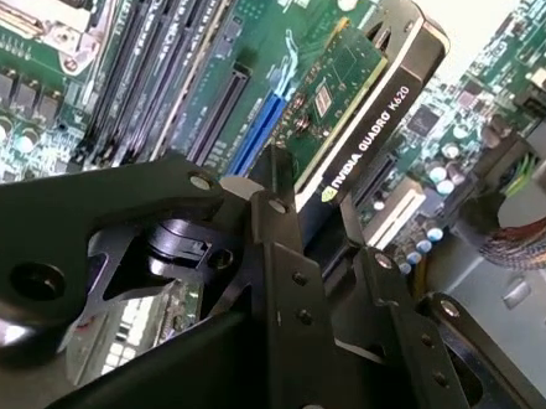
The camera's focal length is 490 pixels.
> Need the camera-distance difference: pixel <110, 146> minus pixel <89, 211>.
About 6 in
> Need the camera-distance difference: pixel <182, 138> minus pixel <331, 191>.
About 4 in
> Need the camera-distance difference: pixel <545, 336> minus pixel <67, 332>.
About 5 in
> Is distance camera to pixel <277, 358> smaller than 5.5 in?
Yes
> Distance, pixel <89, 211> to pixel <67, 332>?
About 1 in
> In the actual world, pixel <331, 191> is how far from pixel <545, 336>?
About 5 in
